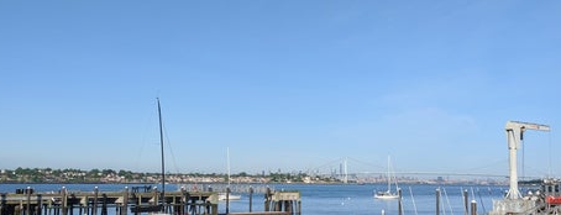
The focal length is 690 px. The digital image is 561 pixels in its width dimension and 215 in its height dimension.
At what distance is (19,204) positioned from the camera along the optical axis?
76.9 meters

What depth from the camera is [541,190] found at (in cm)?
4892

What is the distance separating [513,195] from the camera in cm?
4600

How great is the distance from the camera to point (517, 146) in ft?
157

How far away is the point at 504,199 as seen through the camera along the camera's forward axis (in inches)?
1801

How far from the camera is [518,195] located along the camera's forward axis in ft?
153

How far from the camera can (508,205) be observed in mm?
45385

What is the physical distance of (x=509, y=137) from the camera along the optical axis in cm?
4809
